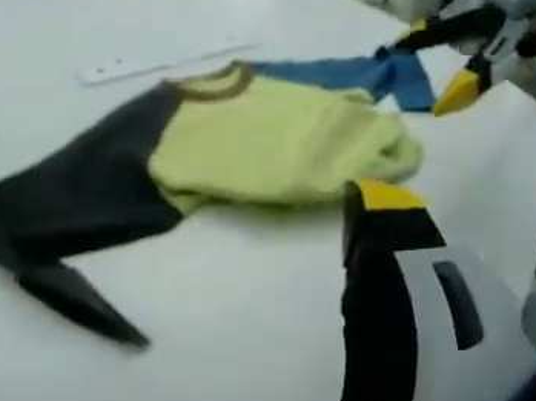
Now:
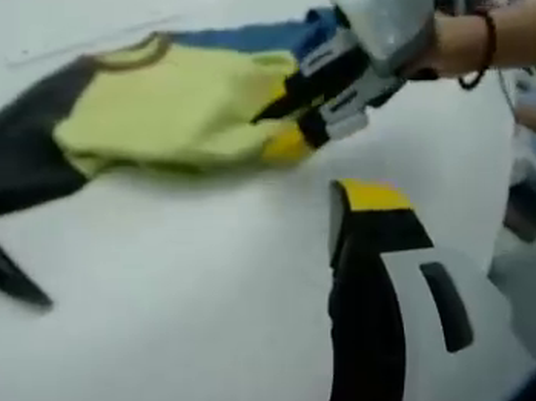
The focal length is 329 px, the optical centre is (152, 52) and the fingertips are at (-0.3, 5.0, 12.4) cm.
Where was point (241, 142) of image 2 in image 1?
[334, 181]
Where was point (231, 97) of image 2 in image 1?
[319, 134]
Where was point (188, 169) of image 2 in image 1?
[282, 207]
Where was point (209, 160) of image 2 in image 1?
[305, 199]
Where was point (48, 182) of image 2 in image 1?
[141, 217]
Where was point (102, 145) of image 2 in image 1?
[199, 181]
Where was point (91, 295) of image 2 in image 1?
[191, 336]
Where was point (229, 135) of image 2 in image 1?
[322, 174]
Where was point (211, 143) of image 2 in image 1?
[307, 182]
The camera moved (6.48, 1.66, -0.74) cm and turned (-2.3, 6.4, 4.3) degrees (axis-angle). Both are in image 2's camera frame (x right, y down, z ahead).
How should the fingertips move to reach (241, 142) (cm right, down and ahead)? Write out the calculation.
Match in image 1: (334, 181)
Lens distortion: too large to triangulate
Depth ≈ 26.9 cm
Right of the camera ≈ 7.7 cm
Down from the camera ≈ 7.8 cm
Offset = (right, down, depth) − fingertips = (7.7, 7.8, 26.9) − (-0.3, 5.0, 12.4) = (8.0, 2.8, 14.5) cm
Would closing now pinch that exact spot? no
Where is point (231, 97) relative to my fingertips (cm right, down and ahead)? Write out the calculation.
Match in image 1: (319, 134)
Lens distortion: too large to triangulate
Depth ≈ 32.5 cm
Right of the camera ≈ 8.0 cm
Down from the camera ≈ 4.6 cm
Offset = (right, down, depth) − fingertips = (8.0, 4.6, 32.5) − (-0.3, 5.0, 12.4) = (8.3, -0.4, 20.1) cm
Would closing now pinch that exact spot? no
